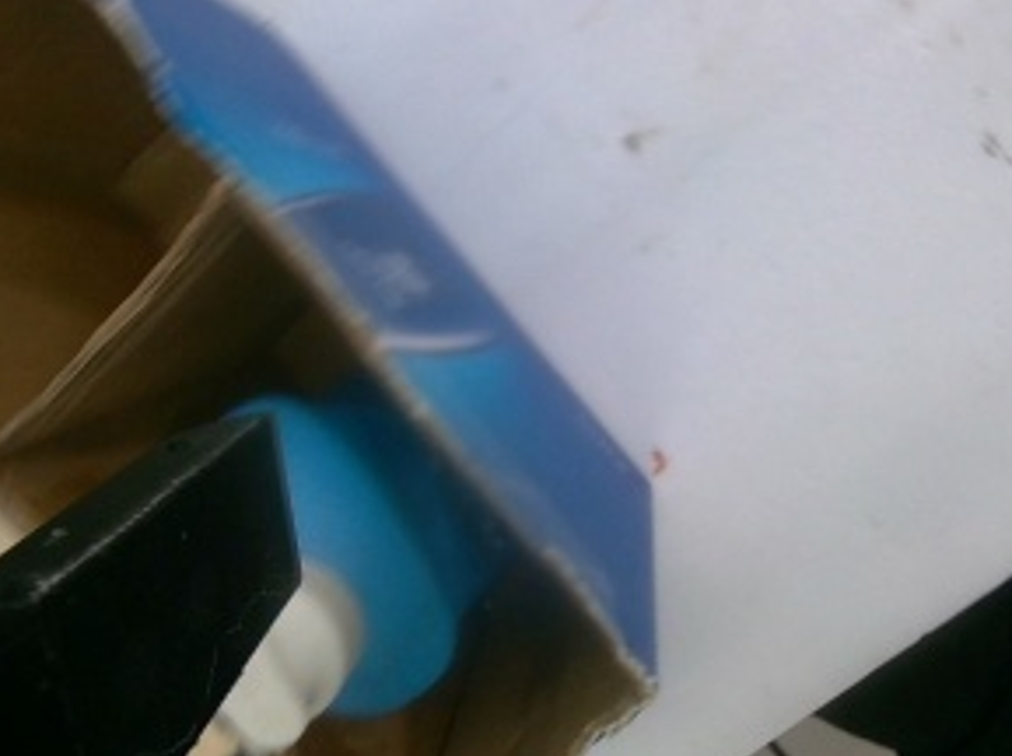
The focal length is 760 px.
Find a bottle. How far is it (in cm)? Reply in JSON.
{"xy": [393, 540], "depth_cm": 17.5}
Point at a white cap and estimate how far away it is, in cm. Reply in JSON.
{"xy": [306, 652], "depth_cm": 14.8}
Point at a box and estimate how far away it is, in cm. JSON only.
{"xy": [141, 246], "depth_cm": 30.9}
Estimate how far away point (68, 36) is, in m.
0.243
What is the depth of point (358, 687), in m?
0.171
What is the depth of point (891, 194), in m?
0.310
